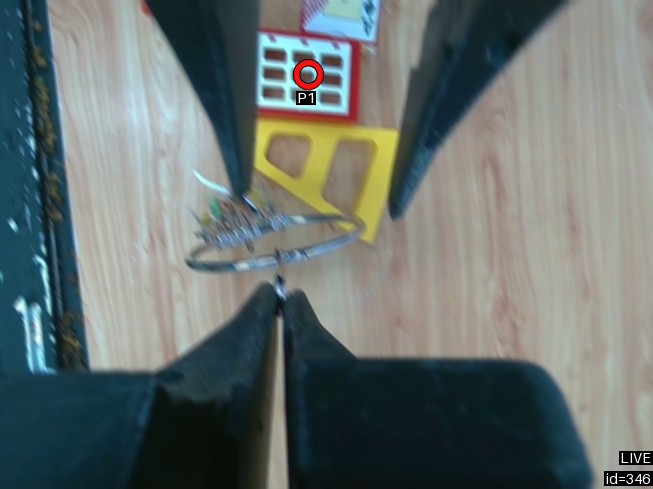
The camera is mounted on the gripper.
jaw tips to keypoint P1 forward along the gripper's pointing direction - 229 millimetres.
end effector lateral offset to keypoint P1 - 12 millimetres right.
